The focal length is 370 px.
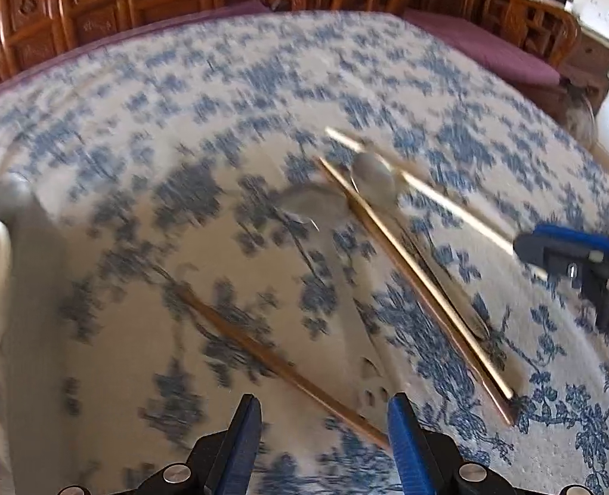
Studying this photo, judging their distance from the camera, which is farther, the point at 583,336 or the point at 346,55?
the point at 346,55

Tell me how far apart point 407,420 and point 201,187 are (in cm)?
19.7

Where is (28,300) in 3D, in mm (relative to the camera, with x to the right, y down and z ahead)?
(-131, 18, 137)

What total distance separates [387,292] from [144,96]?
318 mm

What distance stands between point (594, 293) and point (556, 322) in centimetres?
8.9

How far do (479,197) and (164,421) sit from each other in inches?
9.71

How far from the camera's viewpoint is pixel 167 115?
0.31m

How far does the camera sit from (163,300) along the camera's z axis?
182 mm

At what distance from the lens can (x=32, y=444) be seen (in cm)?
9.7

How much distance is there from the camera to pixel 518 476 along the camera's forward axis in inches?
4.90

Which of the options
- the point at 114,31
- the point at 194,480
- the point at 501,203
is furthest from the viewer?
the point at 114,31

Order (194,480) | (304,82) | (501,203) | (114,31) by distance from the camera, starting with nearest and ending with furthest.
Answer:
1. (194,480)
2. (501,203)
3. (304,82)
4. (114,31)

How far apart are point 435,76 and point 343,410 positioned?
1.339ft

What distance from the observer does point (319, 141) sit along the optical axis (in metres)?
0.28

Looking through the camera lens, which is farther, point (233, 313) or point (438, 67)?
point (438, 67)

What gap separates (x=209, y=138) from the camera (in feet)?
0.91

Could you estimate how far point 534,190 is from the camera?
0.26 metres

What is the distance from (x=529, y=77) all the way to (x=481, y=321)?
1.01m

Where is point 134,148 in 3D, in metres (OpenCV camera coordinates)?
(-0.139, -0.086, 0.273)

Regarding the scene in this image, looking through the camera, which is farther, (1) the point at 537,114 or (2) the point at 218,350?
(1) the point at 537,114

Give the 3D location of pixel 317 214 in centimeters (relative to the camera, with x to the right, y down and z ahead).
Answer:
(0.7, -2.0, 22.4)

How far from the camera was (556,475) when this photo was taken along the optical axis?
122 millimetres

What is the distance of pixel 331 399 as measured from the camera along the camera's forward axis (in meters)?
0.15
